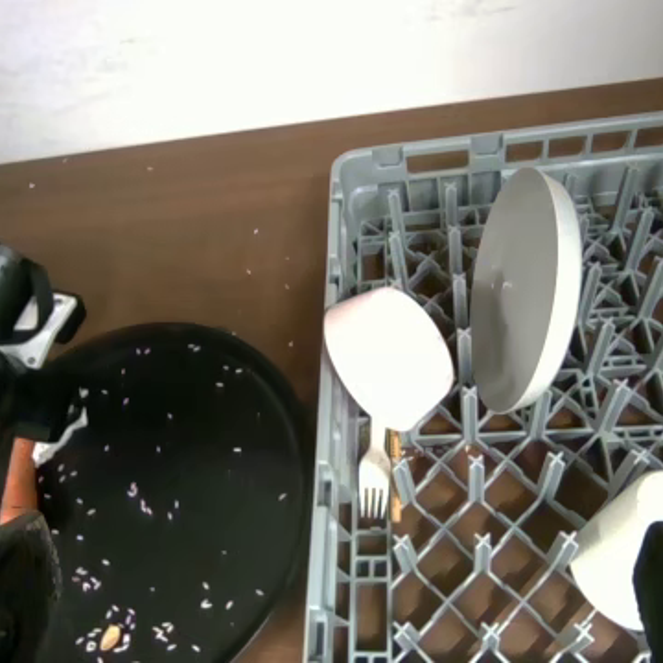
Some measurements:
(1) how far till the fingertips are even with the white fork seen at (376, 463)
Give it in inches. Just the number.
Solution: 13.1
(2) The white fork seen at (376, 463) is on the left or the right of the end effector?
Solution: right
